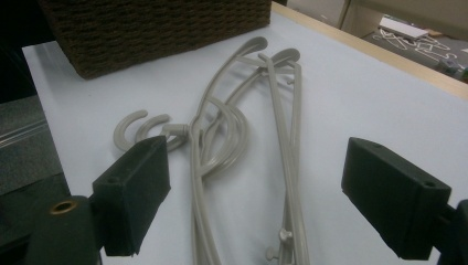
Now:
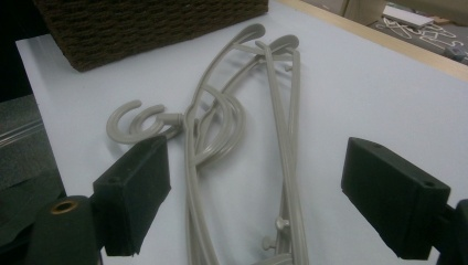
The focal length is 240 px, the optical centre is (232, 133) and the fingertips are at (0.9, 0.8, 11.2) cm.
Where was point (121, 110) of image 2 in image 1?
[128, 120]
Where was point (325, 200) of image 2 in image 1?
[325, 211]
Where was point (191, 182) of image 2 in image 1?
[197, 193]
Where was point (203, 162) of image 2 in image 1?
[208, 173]
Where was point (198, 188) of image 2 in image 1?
[203, 198]
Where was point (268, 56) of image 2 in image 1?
[271, 69]
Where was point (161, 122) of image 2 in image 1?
[167, 132]
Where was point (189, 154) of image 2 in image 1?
[194, 164]
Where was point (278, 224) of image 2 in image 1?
[281, 235]
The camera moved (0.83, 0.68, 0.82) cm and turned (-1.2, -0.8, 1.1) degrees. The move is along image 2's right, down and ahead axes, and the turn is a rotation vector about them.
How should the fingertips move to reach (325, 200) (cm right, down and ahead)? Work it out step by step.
In image 1: (325, 211)
Lens distortion: small
Without the rotation = (325, 211) rotated by (1.2, 0.8, -1.1) degrees = (330, 204)
Shift in x = 330 − 325 = 5 px, too small to triangulate
Depth ≈ 22.1 cm
Right of the camera = (x − centre x) × depth ÷ focal length = (325 − 232) × 22.1 ÷ 240 = 8.6 cm
Down from the camera = (y − centre y) × depth ÷ focal length = (200 − 133) × 22.1 ÷ 240 = 6.2 cm
Offset = (right, down, depth) − fingertips = (8.6, 6.2, 22.1) − (0.9, 0.8, 11.2) = (7.7, 5.4, 10.9) cm
Between the fingers? no
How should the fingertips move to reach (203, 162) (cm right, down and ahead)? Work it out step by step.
In image 1: (208, 173)
Lens distortion: small
Without the rotation = (208, 173) rotated by (1.2, 0.8, -1.1) degrees = (212, 168)
Shift in x = 212 − 203 = 9 px, too small to triangulate
Depth ≈ 23.1 cm
Right of the camera = (x − centre x) × depth ÷ focal length = (203 − 232) × 23.1 ÷ 240 = -2.8 cm
Down from the camera = (y − centre y) × depth ÷ focal length = (162 − 133) × 23.1 ÷ 240 = 2.8 cm
Offset = (right, down, depth) − fingertips = (-2.8, 2.8, 23.1) − (0.9, 0.8, 11.2) = (-3.7, 2.0, 11.9) cm
Between the fingers? no
